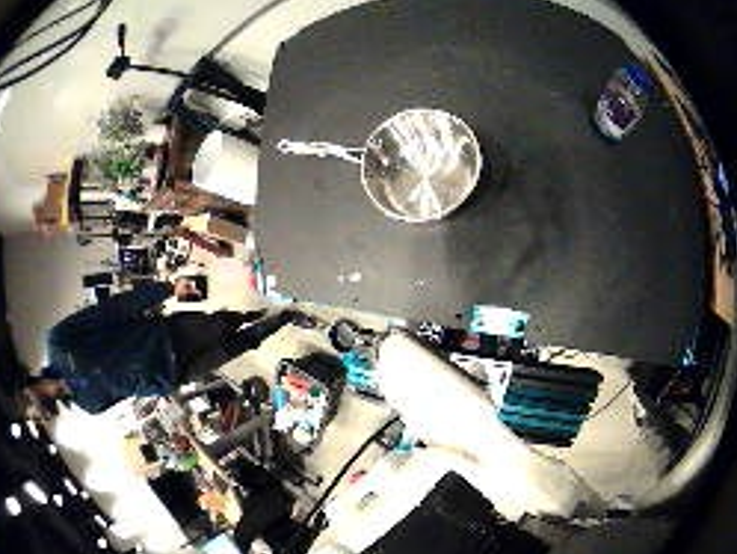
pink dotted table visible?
nope

Depth to the steel pan, please. Use cm. Roughly is fine.
40 cm

the depth at the surface at (365, 131)? Use cm. Roughly is fine.
45 cm

Camera distance of the surface at (306, 117)? Use cm. Roughly is fine.
52 cm

